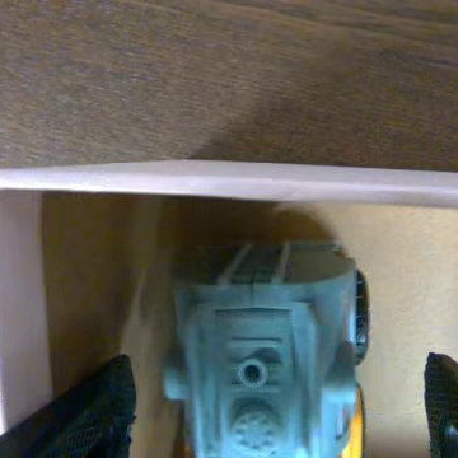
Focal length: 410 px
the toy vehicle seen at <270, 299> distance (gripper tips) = 0.8 in
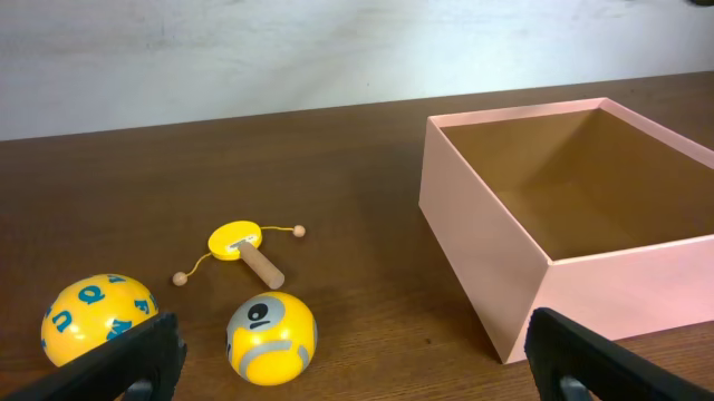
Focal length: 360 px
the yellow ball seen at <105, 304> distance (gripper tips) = 8.1 in
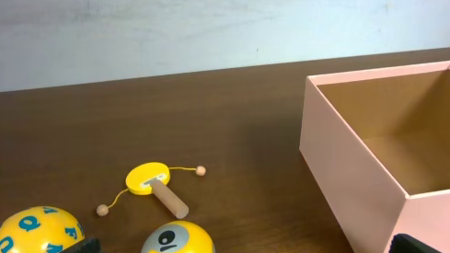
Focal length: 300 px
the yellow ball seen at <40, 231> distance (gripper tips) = 8.1 in
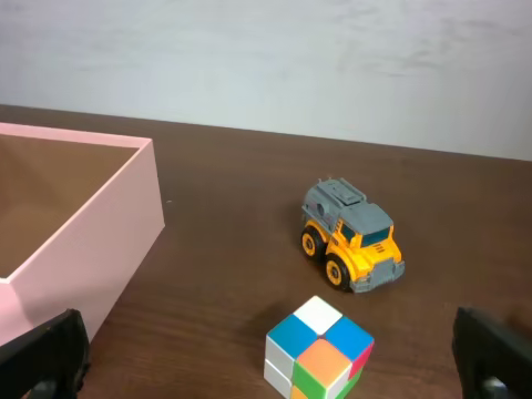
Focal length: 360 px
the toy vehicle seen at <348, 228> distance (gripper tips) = 8.8 in
